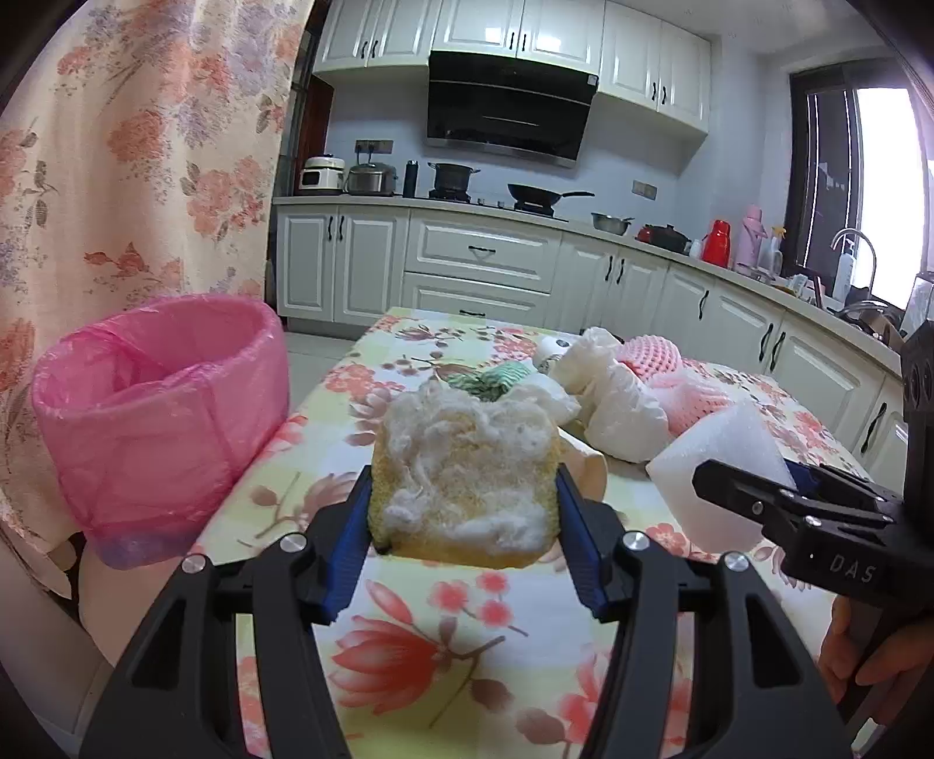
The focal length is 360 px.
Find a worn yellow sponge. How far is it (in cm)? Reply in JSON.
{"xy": [464, 472], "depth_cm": 10.6}
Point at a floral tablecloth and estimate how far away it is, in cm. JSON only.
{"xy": [408, 643], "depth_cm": 13.7}
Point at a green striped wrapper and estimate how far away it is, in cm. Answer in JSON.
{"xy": [495, 377], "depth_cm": 31.9}
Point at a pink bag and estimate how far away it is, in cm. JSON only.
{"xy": [159, 410], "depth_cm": 14.4}
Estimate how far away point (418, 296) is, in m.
1.781
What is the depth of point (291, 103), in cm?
152.8
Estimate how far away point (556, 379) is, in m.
0.305
